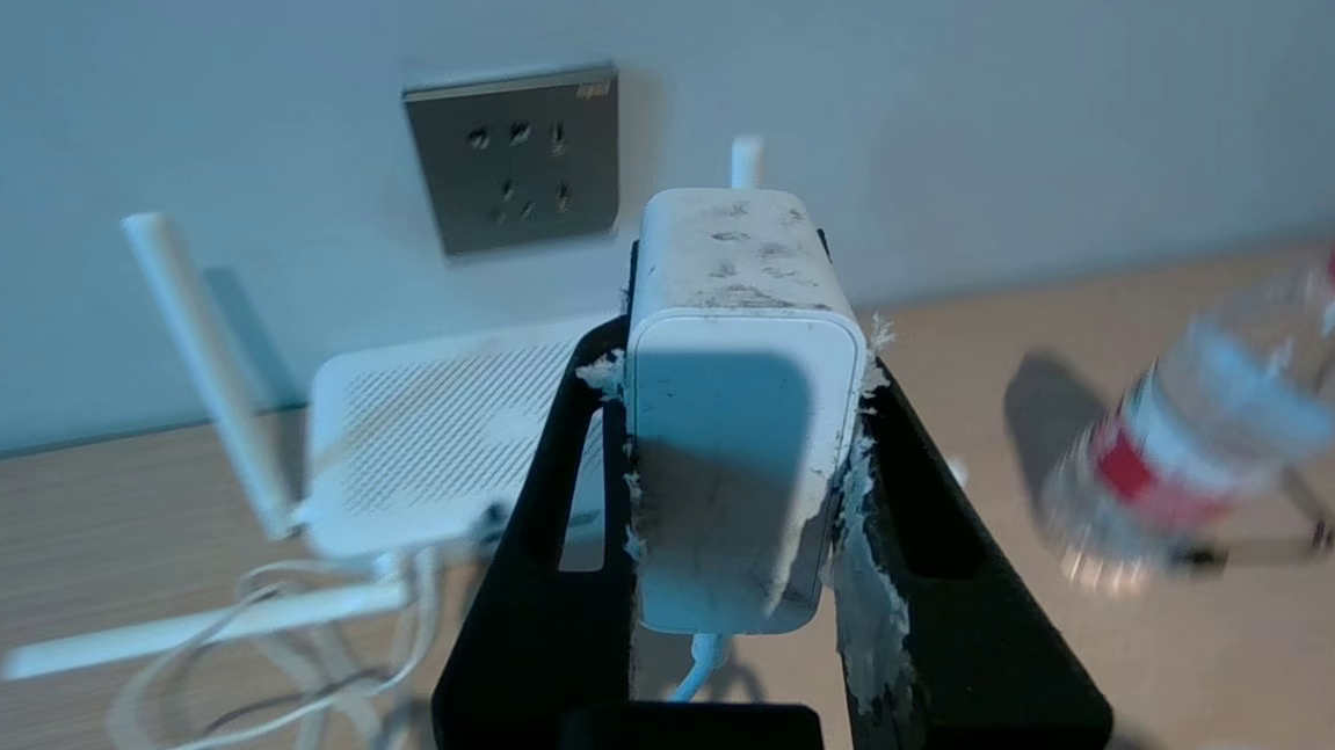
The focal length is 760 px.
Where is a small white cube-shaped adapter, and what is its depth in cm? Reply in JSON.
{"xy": [747, 350], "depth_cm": 9.2}
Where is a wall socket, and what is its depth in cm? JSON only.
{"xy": [515, 136], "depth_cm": 30.7}
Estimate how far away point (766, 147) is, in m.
0.380
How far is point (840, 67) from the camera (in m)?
0.357
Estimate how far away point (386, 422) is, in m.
0.380
